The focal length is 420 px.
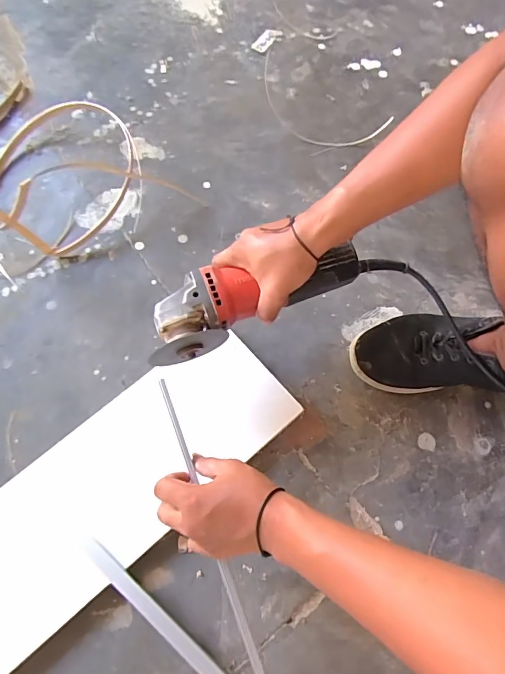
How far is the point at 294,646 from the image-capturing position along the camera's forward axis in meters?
0.452

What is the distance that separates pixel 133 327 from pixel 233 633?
40.4 cm

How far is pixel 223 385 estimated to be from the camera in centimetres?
56.1

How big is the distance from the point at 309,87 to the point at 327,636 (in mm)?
831

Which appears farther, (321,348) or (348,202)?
(321,348)

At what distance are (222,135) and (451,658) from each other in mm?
733

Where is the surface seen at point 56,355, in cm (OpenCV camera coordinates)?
(-26.2, 3.1, 59.0)

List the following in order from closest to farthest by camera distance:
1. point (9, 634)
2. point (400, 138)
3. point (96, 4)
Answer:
point (400, 138)
point (9, 634)
point (96, 4)

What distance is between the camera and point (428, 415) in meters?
0.545

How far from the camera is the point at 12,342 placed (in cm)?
60.1

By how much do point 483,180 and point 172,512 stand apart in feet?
1.155

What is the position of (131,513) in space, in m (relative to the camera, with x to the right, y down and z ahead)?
(-0.141, 0.214, 0.495)

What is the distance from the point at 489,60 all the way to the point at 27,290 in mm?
599

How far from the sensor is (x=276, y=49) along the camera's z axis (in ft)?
2.616

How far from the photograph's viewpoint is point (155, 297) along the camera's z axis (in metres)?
0.621

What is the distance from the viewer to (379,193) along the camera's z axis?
1.315 feet

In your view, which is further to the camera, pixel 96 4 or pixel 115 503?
pixel 96 4

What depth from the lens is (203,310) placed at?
44.7cm

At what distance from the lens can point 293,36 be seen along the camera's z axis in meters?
0.806

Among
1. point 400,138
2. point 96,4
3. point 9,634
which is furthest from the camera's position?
point 96,4

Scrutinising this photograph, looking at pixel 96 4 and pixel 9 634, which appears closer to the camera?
pixel 9 634

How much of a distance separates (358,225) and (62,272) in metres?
0.434

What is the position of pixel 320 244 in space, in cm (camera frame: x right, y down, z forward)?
(7.0, -8.7, 42.6)
